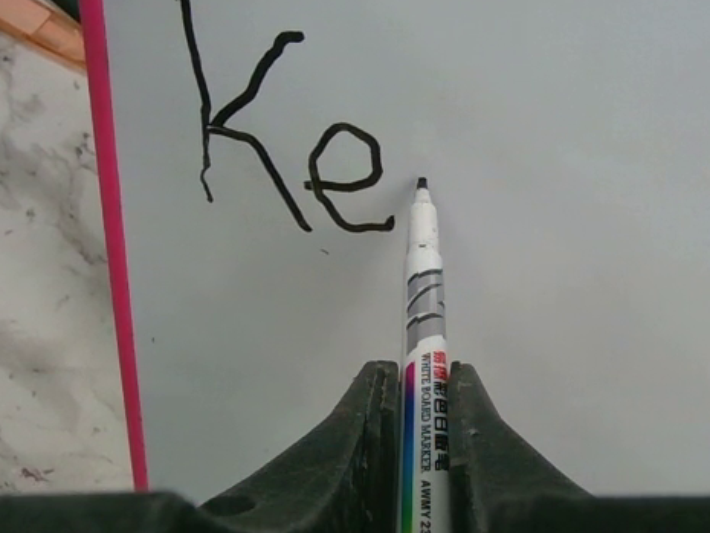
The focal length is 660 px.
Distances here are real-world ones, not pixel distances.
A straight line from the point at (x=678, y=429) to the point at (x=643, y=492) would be 4.1 centimeters long.
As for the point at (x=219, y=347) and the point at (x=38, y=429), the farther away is the point at (x=38, y=429).
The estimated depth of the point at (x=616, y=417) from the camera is 24.9 centimeters.
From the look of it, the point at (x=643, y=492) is 27.3 centimeters from the camera.
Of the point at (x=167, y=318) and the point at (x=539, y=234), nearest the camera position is the point at (x=539, y=234).
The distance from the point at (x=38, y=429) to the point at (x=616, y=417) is 28.2 centimeters.
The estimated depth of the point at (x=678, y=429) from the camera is 25.0 centimeters.
